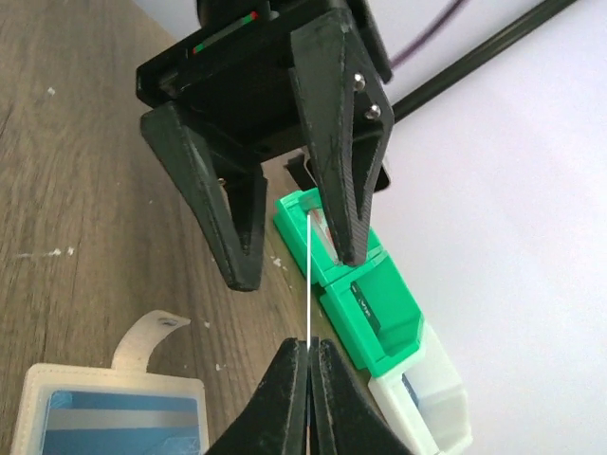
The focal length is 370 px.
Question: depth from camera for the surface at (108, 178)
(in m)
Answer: 0.277 m

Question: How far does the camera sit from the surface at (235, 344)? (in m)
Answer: 0.298 m

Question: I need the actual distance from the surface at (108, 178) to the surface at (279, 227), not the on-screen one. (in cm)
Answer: 23.4 cm

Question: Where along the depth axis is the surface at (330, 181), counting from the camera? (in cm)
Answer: 12.0 cm

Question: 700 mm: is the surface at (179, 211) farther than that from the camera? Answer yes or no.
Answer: no

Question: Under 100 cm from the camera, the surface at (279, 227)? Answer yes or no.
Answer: yes

